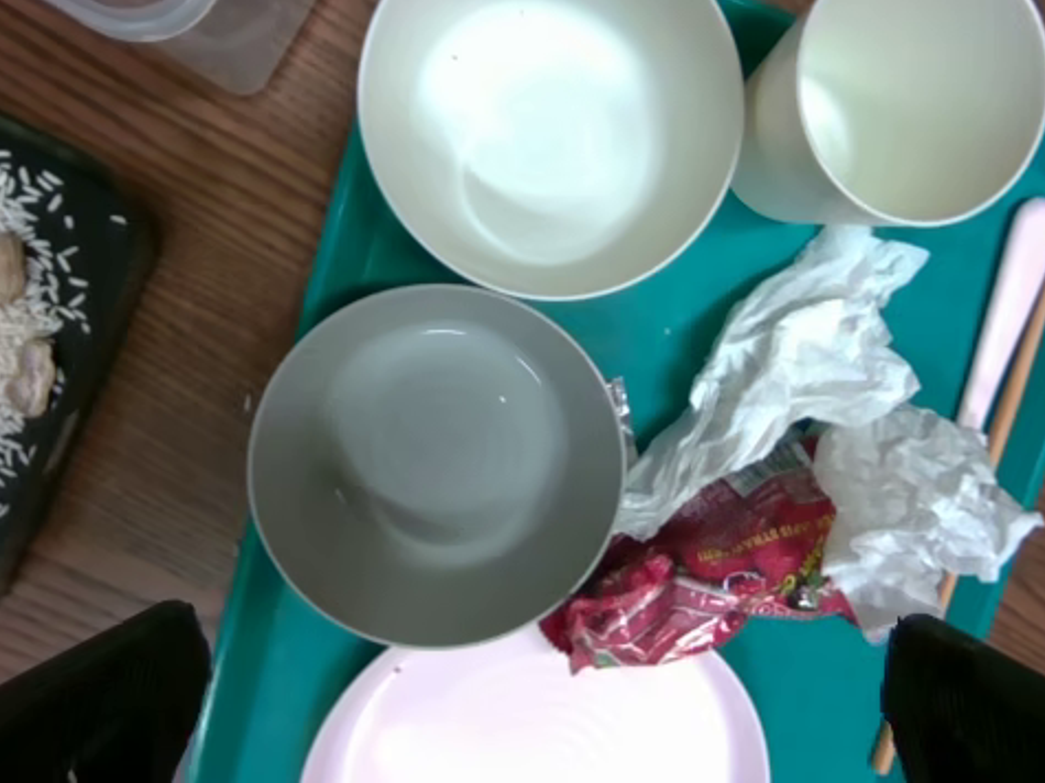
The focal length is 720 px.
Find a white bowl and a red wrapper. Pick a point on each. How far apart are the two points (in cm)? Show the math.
White bowl: pixel (551, 135), depth ~ 26.2 cm
Red wrapper: pixel (698, 583), depth ~ 24.1 cm
Gap across the image ~ 16.7 cm
Depth gap = 26.2 - 24.1 = 2.1 cm
Straight-line distance = sqrt(gap across the image**2 + depth gap**2) = sqrt(16.7**2 + 2.1**2) = 16.8 cm
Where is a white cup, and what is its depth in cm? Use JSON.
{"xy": [922, 102], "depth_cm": 23.0}
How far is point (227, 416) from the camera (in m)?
0.265
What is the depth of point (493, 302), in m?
0.228
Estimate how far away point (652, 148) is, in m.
0.264
